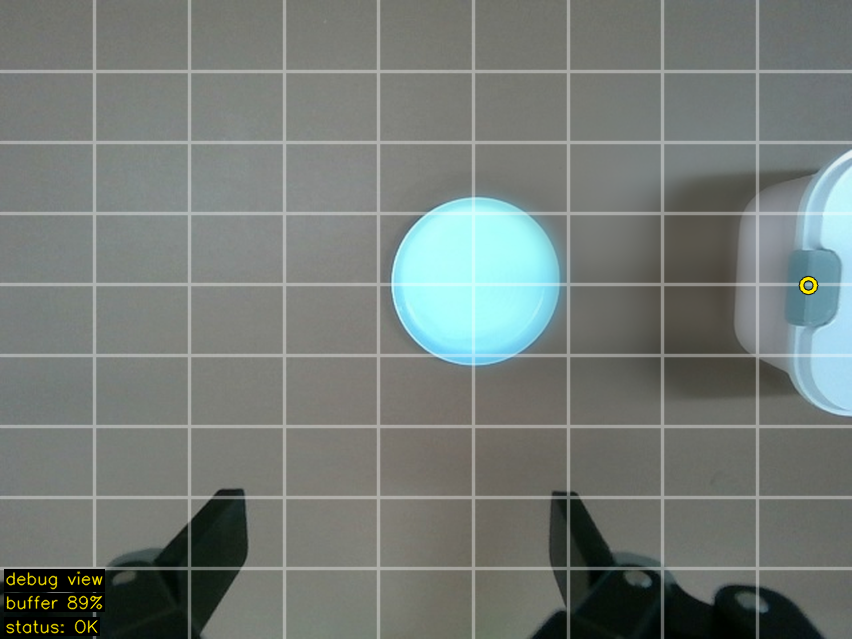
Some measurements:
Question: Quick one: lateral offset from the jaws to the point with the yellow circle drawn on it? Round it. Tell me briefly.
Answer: 33 centimetres right, more or less.

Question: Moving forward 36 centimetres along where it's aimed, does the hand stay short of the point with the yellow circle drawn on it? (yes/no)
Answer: no

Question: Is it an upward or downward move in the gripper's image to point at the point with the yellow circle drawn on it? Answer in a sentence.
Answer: The gripper should go up.

